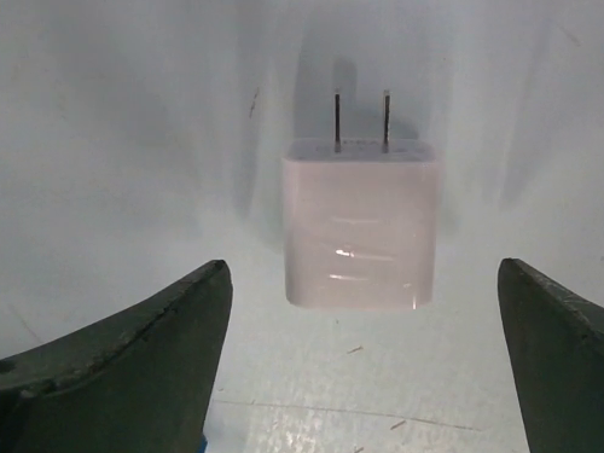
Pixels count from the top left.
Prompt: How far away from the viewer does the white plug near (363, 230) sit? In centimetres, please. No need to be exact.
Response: roughly 14 cm

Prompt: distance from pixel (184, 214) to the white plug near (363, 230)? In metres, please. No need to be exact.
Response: roughly 0.06 m

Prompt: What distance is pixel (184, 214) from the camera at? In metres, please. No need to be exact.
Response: roughly 0.17 m

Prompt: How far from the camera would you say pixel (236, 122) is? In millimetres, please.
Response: roughly 155 mm

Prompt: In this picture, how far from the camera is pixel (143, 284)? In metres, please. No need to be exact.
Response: roughly 0.18 m

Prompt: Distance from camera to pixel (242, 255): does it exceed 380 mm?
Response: no

